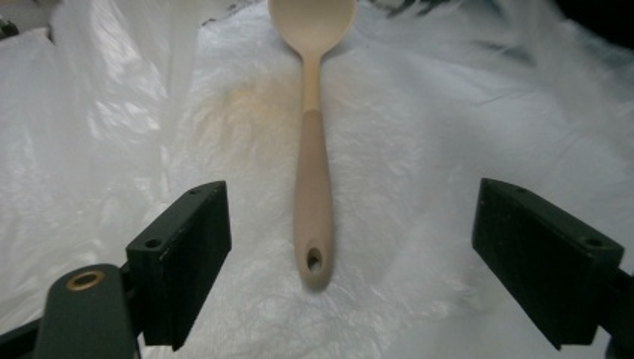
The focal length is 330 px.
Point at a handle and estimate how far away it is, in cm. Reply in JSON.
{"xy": [313, 196], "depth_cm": 19.3}
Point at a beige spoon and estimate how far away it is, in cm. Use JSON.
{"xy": [313, 21], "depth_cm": 31.1}
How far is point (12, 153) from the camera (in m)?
0.212
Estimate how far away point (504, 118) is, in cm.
27.0
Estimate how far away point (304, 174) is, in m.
0.204
